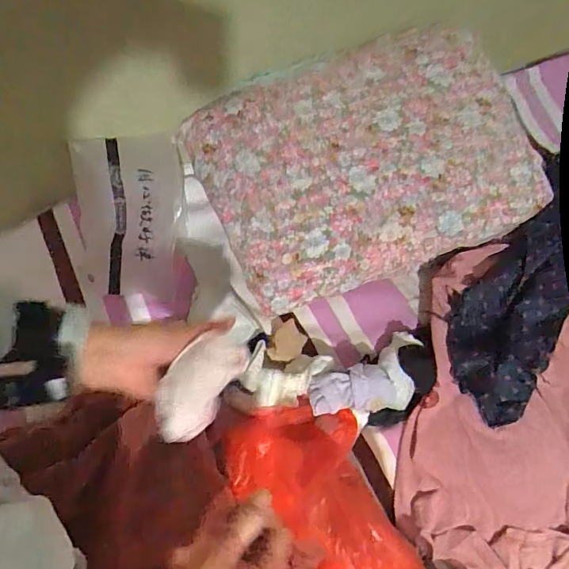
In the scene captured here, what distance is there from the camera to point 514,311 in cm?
63.2

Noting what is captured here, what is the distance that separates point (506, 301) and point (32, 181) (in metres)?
0.70

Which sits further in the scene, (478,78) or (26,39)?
(478,78)

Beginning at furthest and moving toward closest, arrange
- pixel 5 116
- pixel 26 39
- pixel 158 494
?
pixel 5 116 → pixel 26 39 → pixel 158 494

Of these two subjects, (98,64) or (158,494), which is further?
(98,64)

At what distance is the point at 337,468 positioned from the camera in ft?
1.78

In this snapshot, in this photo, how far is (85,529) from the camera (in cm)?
47.0

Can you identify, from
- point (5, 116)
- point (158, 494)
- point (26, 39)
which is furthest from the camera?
point (5, 116)

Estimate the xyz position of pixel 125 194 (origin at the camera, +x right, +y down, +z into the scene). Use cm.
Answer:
(-22.0, -12.4, 64.6)

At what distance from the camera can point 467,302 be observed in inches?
25.07

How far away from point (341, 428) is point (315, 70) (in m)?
0.48

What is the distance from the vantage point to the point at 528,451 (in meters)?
0.58

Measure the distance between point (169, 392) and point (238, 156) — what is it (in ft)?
1.04

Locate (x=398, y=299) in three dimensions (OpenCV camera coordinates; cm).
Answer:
(17.2, 2.3, 70.5)

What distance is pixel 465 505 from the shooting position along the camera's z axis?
59.3cm

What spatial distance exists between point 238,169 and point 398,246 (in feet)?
0.75

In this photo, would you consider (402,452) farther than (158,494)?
Yes

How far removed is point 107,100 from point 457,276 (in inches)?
21.47

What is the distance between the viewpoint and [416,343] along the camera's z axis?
0.64 m

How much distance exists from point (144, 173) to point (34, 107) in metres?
0.17

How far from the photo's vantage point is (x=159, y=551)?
0.47 metres

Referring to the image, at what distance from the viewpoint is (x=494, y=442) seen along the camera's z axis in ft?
1.94

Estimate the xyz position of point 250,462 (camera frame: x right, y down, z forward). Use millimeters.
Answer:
(-40, 207, 544)
